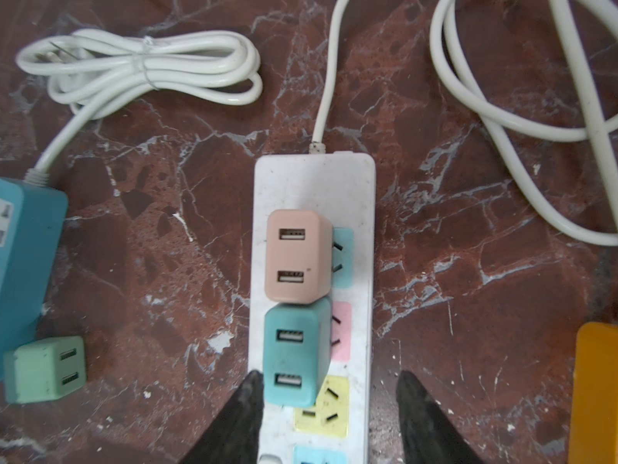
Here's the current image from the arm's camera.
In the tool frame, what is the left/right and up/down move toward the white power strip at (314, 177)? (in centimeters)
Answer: Left: 0.5 cm, then up: 4.3 cm.
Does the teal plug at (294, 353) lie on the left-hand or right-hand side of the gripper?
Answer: Left.
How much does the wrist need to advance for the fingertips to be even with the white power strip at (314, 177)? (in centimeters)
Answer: 10.0 cm.
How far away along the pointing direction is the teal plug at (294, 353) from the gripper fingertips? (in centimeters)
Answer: 2.0 cm.
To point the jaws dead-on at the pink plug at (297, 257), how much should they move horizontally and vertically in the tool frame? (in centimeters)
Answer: Left: 1.2 cm, then up: 2.5 cm.
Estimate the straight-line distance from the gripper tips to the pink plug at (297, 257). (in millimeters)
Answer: 49 mm.
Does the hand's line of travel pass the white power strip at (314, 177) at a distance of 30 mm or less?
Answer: Nope.
